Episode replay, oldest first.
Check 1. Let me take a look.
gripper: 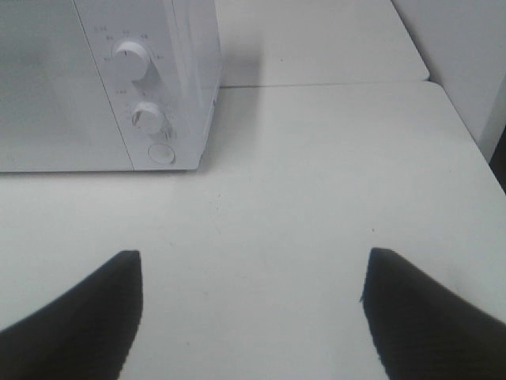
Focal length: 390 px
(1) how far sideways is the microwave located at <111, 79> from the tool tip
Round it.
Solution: 16 cm to the left
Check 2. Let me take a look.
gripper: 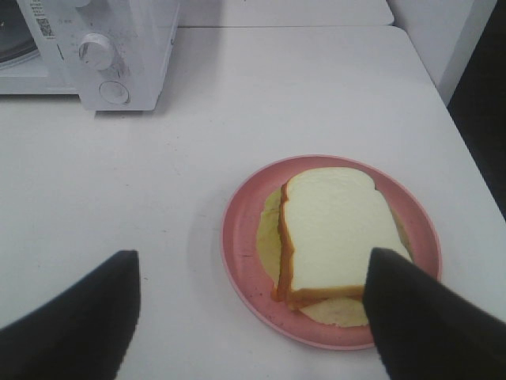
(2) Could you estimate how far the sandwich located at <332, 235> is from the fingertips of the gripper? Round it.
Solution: 25 cm
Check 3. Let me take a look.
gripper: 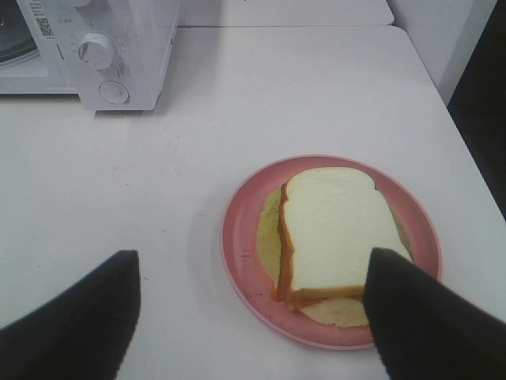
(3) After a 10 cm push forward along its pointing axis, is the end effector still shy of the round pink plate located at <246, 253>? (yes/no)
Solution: yes
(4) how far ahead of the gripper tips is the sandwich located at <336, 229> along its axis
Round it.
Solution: 21 cm
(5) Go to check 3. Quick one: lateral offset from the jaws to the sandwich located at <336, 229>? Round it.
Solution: 8 cm to the right
